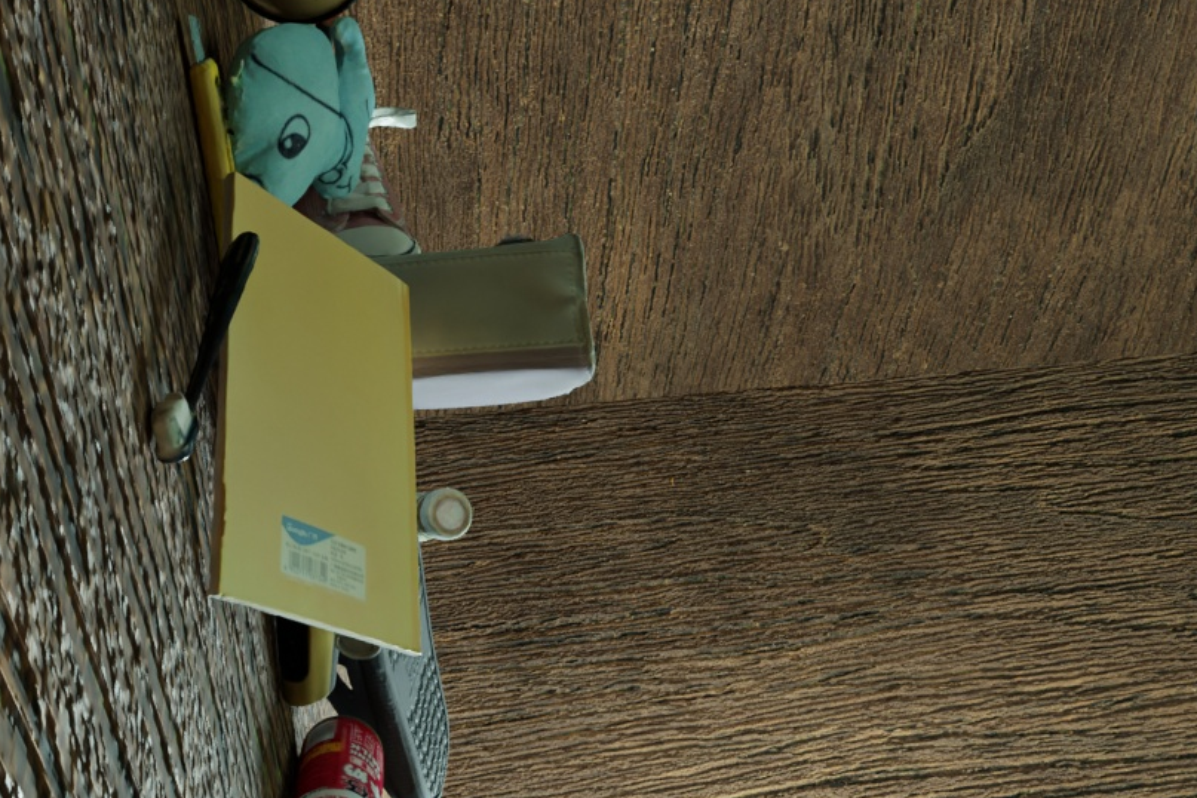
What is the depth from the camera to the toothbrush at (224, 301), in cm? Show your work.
Edges: (239, 235), (164, 462)
True size parallel to the image plane ≈ 9.6 cm
Size in the image = √((239 - 164)² + (462 - 235)²) = 239 px
Focal length ≈ 1360 px
Distance from the camera = focal length × true size / size in the image = 1360 × 9.6 / 239 = 54.6 cm
